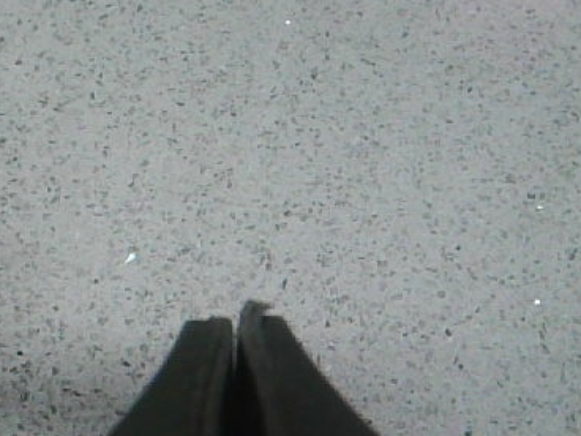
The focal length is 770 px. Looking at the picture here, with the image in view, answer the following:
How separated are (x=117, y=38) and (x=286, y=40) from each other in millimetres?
68

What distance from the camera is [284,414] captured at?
0.292 ft

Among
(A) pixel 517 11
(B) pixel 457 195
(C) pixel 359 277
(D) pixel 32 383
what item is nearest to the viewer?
(D) pixel 32 383

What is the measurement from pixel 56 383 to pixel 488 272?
0.152 meters

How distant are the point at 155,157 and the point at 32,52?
67 millimetres

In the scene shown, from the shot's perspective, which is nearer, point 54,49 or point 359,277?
point 359,277

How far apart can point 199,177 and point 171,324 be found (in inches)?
2.22

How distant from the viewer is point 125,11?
1.015 feet

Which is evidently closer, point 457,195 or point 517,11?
point 457,195

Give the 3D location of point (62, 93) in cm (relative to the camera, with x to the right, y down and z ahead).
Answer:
(-8.7, -4.7, 28.9)

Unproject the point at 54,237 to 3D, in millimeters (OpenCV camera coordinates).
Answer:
(-81, 7, 263)

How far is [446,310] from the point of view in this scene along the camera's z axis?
27.3 cm

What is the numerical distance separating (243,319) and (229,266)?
146 millimetres

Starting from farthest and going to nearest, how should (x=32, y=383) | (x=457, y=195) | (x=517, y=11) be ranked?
1. (x=517, y=11)
2. (x=457, y=195)
3. (x=32, y=383)

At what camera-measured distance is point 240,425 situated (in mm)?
106

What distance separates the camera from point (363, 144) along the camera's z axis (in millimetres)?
298

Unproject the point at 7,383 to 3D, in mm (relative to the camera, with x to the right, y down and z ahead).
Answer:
(-89, 52, 240)

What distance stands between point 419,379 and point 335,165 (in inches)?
3.28

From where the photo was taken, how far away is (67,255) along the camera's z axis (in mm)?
261

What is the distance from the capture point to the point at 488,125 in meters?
0.310

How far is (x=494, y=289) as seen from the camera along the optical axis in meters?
0.279

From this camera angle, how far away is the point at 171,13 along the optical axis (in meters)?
0.312

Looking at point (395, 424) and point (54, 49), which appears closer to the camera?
point (395, 424)
